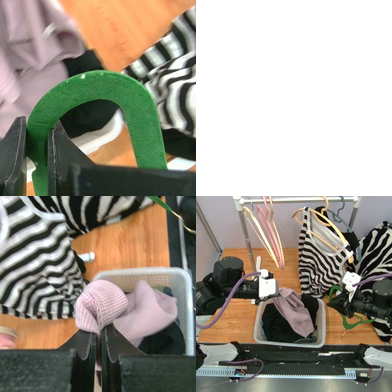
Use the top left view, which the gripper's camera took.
The surface at column 64, row 94 is how far from the camera? Tell me briefly.
Answer:
Around 0.111 m.
Relative to the camera, is the surface at column 100, row 110 farther off than the surface at column 103, row 76? Yes or no?
Answer:
Yes.
I'd like the distance from the camera to the surface at column 136, row 40. Tell me briefly.
Answer:
I'd say 0.643 m.
which of the surface at column 160, row 90 and the surface at column 165, row 28 does the camera see from farther away
Tell me briefly.
Answer:
The surface at column 165, row 28 is the more distant one.
Roughly how far is the surface at column 160, row 90 from the surface at column 136, row 40 in the actual scene? Tell me briefly.
Answer:
It comes to 0.237 m.
please estimate depth for the surface at column 55, row 118
Tell me briefly.
Answer:
Around 0.117 m.
Straight-line distance, the surface at column 103, row 76 to the surface at column 55, row 118? Tell me briefly.
Answer:
Best guess: 0.029 m.
I'd like to know the distance between the surface at column 100, row 110 and the surface at column 64, row 94. Tell me briefly.
Answer:
Straight line: 0.345 m.
